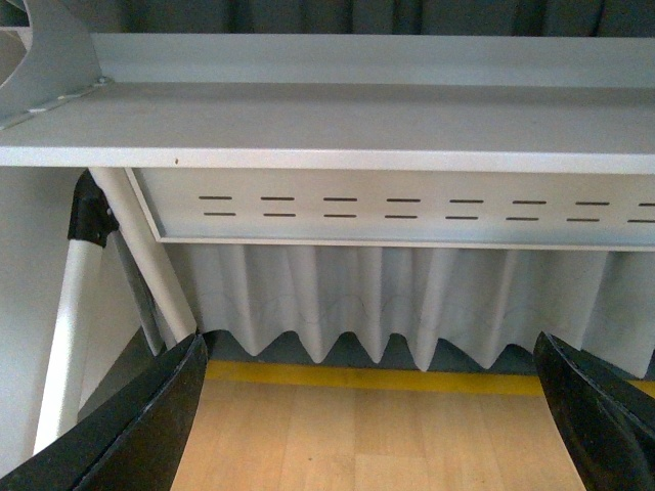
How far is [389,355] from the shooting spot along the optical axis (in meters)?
0.84

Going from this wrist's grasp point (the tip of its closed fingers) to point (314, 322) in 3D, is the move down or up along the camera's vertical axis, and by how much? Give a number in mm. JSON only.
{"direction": "down", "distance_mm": 109}

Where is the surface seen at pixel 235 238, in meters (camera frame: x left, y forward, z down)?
(0.137, 0.613, -0.019)

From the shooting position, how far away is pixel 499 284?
2.261ft

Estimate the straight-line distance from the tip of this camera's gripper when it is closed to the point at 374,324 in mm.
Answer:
669

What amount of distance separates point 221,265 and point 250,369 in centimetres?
24.4

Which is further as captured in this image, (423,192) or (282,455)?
(282,455)

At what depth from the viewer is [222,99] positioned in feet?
1.67

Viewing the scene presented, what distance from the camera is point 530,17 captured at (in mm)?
553

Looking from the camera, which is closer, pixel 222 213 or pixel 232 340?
pixel 222 213

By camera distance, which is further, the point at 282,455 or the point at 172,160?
the point at 282,455

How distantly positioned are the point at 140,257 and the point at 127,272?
88 mm

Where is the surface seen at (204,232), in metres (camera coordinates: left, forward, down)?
(0.181, 0.602, -0.028)

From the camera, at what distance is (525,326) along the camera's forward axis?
76.2 cm

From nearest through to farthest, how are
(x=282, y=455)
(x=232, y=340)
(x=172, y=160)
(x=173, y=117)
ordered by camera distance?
(x=172, y=160) → (x=173, y=117) → (x=282, y=455) → (x=232, y=340)

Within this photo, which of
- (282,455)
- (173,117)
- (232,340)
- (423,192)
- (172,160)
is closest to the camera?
(172,160)

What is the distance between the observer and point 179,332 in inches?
27.41

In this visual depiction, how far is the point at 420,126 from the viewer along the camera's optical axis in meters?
0.41

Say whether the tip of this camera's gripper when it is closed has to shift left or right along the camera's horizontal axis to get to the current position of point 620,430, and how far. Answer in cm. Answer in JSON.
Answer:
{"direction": "right", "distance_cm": 4.4}

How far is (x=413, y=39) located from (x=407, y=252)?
0.33 m

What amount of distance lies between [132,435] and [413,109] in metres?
0.47

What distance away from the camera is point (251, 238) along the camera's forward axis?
616mm

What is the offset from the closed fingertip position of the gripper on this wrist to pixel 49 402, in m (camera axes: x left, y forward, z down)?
(0.317, 0.347, 0.147)

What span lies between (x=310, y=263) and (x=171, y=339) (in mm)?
312

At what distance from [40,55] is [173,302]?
0.38m

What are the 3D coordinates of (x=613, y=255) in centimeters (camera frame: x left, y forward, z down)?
(-48.4, 68.4, 0.6)

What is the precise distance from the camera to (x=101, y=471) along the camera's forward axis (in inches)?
2.44
